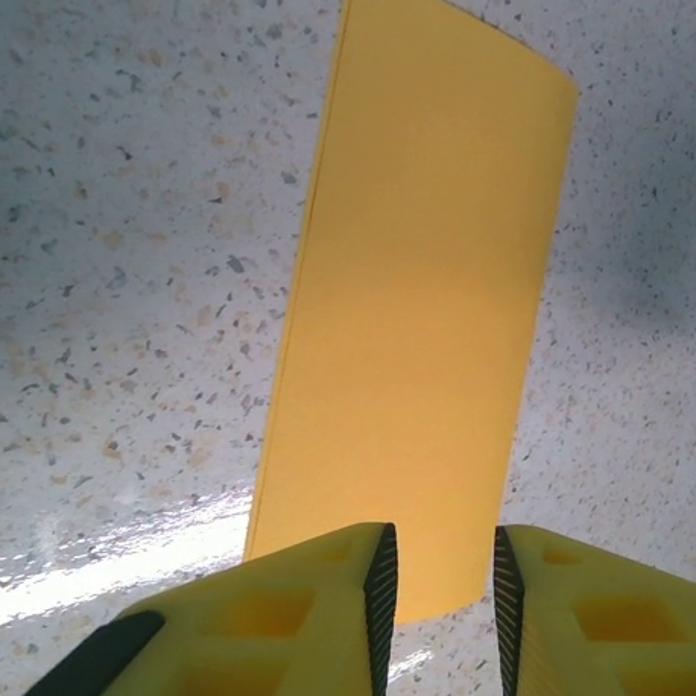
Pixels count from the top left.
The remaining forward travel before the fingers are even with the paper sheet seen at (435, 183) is 0.117 m.
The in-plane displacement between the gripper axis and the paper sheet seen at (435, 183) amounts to 0.004 m left and 0.031 m up.
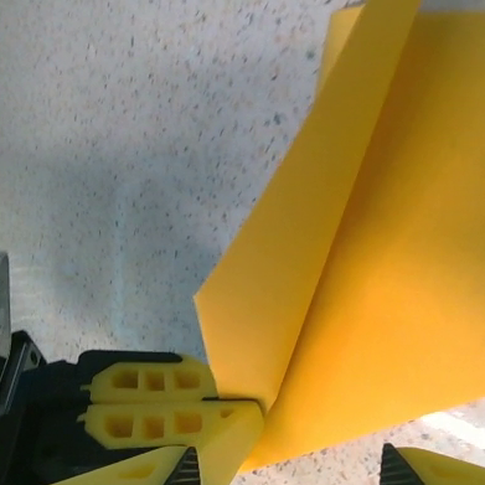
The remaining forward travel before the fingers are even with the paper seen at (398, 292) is 0.070 m.
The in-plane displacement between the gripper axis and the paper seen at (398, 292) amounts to 0.035 m right and 0.004 m up.
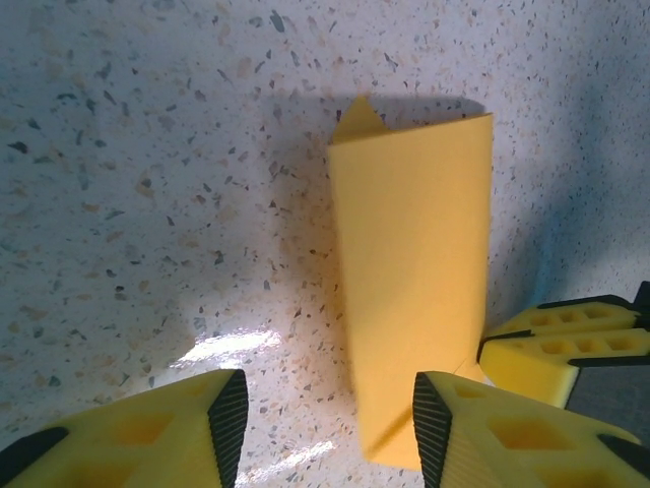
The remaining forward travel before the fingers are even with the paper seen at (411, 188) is 0.063 m.
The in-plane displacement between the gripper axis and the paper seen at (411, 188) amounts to 0.027 m right and 0.028 m up.
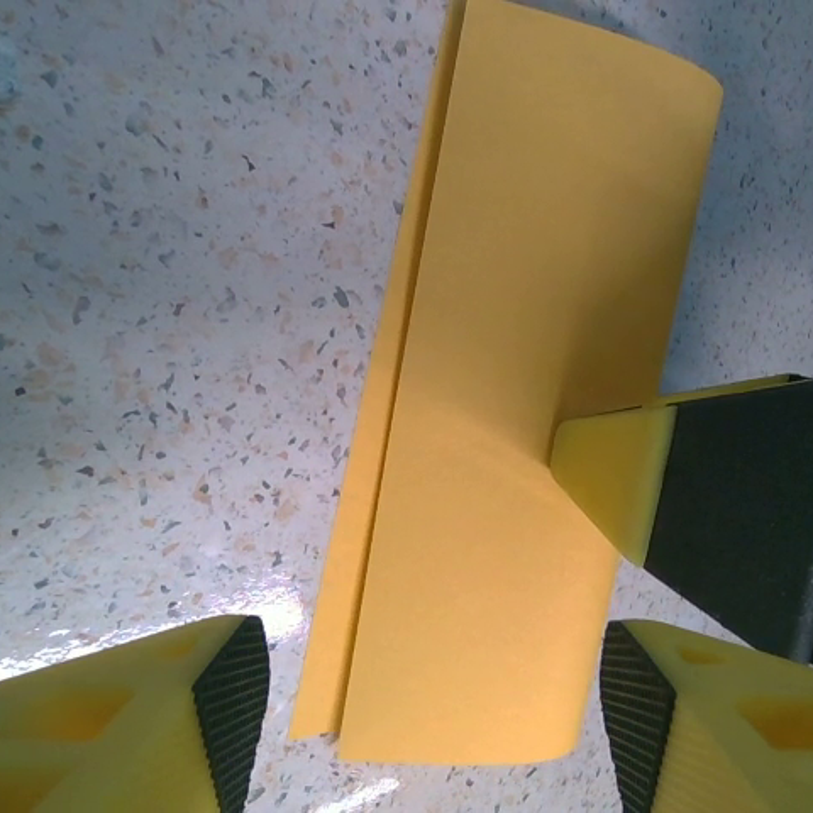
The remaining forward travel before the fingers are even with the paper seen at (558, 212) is 0.117 m.
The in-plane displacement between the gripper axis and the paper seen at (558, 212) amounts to 0.033 m right and 0.038 m up.
